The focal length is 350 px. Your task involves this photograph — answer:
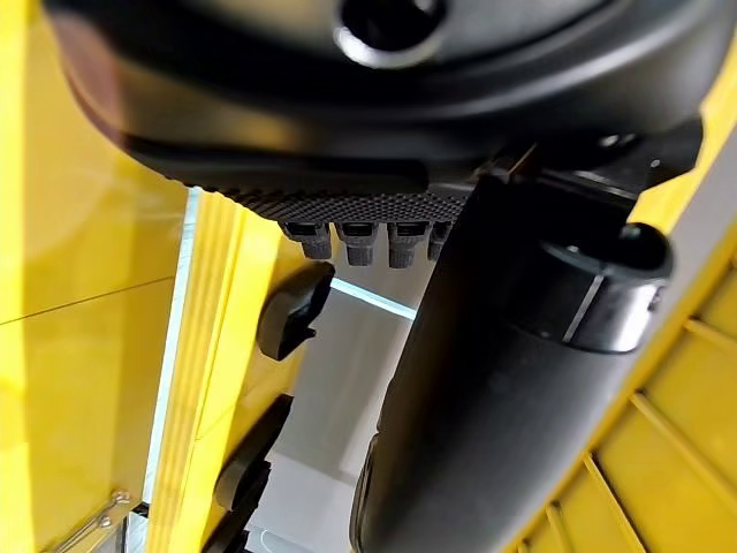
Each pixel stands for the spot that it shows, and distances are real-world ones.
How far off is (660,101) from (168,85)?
0.06 meters

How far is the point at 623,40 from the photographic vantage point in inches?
1.47

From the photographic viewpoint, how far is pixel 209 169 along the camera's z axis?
61 mm

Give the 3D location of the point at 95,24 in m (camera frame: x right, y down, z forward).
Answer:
(-0.035, -0.032, 0.041)

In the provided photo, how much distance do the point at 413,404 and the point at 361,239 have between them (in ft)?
0.26

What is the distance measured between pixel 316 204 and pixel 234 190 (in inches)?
0.80

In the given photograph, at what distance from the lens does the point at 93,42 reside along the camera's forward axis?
43 millimetres

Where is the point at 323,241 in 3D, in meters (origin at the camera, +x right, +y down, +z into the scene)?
(-0.026, -0.020, 0.143)

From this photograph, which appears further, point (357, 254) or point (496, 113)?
point (357, 254)

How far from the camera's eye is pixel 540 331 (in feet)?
0.17

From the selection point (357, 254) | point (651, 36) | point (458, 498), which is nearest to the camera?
point (651, 36)

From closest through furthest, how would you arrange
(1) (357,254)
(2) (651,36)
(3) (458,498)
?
1. (2) (651,36)
2. (3) (458,498)
3. (1) (357,254)

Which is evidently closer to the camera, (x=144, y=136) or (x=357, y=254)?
(x=144, y=136)

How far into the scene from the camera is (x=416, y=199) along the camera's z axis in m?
0.08

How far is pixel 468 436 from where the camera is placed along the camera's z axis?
0.201ft

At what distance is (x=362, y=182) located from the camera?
0.06 m

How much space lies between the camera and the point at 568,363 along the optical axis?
0.05 metres

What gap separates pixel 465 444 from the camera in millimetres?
62

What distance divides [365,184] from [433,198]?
0.068 ft

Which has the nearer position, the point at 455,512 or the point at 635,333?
the point at 635,333

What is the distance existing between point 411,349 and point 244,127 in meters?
0.05

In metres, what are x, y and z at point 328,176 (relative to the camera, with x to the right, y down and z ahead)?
(-0.010, -0.020, 0.061)

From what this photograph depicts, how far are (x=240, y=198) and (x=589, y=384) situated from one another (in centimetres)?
8.5
